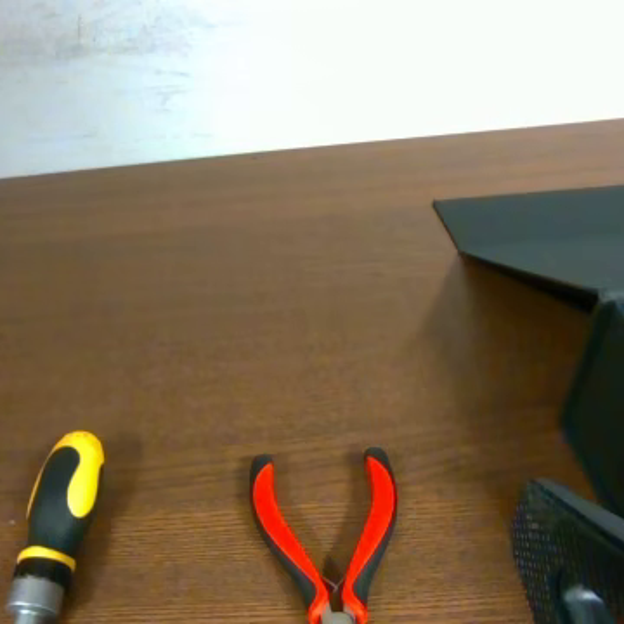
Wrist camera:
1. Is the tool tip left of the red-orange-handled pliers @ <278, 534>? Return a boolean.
True
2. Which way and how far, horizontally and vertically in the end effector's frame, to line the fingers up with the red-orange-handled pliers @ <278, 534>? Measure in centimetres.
Right by 1 centimetre, down by 12 centimetres
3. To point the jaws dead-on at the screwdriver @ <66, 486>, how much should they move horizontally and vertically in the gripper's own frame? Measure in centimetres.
Left by 8 centimetres; down by 11 centimetres
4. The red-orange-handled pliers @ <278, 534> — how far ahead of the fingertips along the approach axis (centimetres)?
11 centimetres
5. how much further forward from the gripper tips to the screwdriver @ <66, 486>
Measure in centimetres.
12 centimetres
